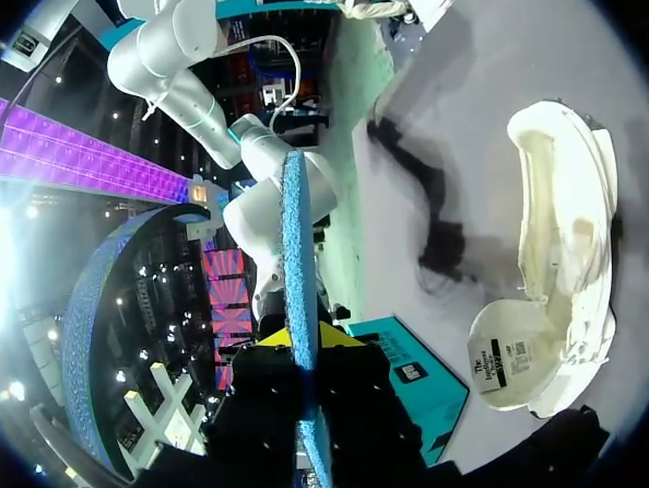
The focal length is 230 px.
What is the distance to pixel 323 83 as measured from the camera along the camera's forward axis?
419.4cm

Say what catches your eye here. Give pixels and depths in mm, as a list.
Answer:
- insole [294,252]: 74 mm

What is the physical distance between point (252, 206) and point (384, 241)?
46.1 cm

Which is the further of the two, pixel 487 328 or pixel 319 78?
pixel 319 78

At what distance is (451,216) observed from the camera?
34.4 centimetres

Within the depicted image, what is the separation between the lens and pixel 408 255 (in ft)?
1.718

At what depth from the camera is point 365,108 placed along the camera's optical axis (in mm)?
2422

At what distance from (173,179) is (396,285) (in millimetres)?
7005

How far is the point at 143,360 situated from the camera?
149.64 inches

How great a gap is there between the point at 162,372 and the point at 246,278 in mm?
3923

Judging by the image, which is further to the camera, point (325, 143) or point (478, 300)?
point (325, 143)

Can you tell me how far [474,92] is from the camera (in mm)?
218

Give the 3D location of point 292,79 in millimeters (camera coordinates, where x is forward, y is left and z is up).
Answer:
(4546, 768, 3981)

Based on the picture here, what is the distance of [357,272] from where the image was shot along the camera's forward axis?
12.693 feet

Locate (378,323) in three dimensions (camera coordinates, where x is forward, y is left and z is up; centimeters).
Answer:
(60.8, -15.1, -22.1)

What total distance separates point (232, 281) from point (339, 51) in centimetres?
674.8

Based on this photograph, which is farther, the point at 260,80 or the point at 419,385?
the point at 260,80

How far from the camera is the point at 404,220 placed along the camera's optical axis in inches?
20.51
